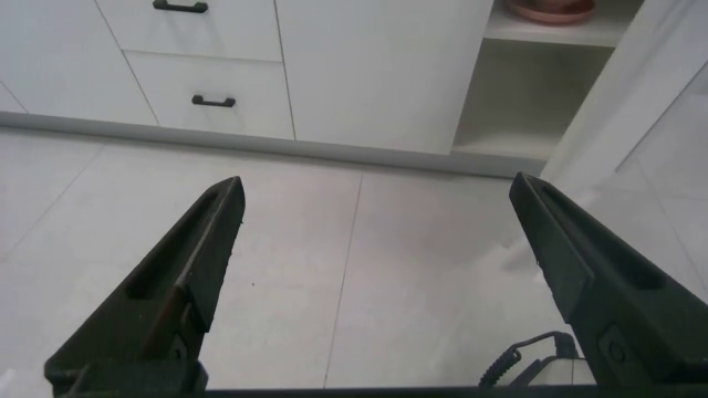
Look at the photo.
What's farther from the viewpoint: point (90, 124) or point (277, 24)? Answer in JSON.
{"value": "point (90, 124)"}
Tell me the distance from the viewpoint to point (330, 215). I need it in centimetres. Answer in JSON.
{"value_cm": 90.4}
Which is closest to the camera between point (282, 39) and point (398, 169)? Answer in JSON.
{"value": "point (282, 39)"}
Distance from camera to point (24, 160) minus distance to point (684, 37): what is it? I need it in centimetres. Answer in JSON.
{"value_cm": 38.1}
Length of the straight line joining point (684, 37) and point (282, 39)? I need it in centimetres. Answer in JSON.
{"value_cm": 73.1}
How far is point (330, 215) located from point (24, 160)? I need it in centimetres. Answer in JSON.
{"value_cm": 88.8}
